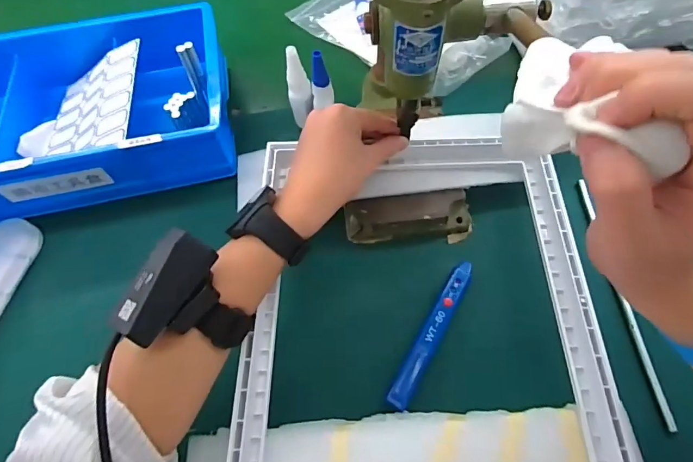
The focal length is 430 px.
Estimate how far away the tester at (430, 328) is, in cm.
38.8
